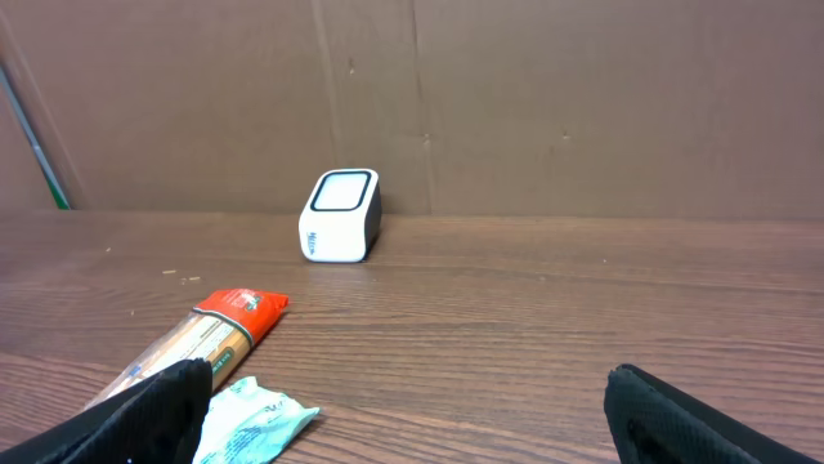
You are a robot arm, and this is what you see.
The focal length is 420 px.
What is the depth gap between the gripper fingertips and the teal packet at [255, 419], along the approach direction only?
That'd be 13.7 cm.
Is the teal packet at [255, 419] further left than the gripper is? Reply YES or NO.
YES.
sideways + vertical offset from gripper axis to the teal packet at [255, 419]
Go 10.8 cm left and 17.0 cm down.
